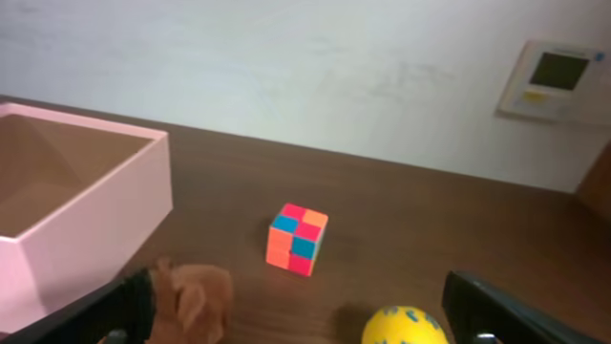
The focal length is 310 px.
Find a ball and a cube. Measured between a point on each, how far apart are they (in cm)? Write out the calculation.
Ball: pixel (399, 325), depth ~ 21.9 cm
Cube: pixel (298, 225), depth ~ 31.8 cm
Offset across the image ~ 9.1 cm
Depth offset = 31.8 - 21.9 = 9.9 cm
Straight-line distance = sqrt(offset across the image**2 + depth offset**2) = sqrt(9.1**2 + 9.9**2) = 13.4 cm
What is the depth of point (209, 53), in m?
0.561
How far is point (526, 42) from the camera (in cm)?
49.4
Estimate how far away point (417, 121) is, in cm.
57.9
